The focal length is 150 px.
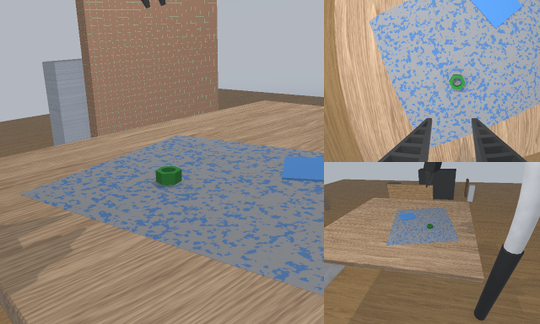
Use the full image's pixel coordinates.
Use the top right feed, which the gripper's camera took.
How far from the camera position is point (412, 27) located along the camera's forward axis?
35.6 cm

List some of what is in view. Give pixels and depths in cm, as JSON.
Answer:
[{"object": "tile", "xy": [495, 2], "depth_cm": 31.8}, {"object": "nut", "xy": [459, 85], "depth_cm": 35.0}]

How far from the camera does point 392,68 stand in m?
0.378

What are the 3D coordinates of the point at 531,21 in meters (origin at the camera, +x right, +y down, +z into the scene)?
(0.251, -0.150, 0.314)

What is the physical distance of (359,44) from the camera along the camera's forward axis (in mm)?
381

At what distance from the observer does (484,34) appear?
1.105ft

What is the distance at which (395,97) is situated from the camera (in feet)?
1.273

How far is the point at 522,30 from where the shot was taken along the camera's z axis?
322 millimetres

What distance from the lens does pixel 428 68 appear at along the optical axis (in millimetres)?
366

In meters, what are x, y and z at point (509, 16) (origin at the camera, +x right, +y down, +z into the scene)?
(0.187, -0.157, 0.319)

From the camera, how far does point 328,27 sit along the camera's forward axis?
108.1cm

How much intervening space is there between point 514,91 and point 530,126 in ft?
0.400
